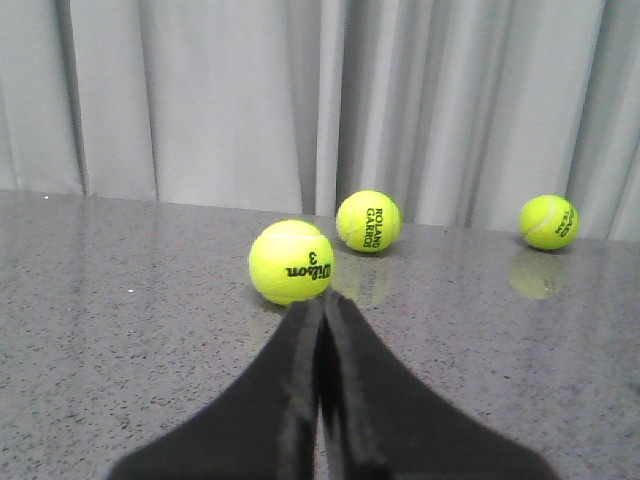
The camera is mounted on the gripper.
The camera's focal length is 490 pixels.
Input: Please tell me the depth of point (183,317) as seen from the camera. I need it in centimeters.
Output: 37
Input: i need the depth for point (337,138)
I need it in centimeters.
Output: 64
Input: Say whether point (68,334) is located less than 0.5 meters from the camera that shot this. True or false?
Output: true
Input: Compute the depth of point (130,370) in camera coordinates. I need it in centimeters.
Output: 30
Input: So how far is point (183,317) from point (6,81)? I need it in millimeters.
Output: 451
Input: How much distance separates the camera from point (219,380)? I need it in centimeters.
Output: 30
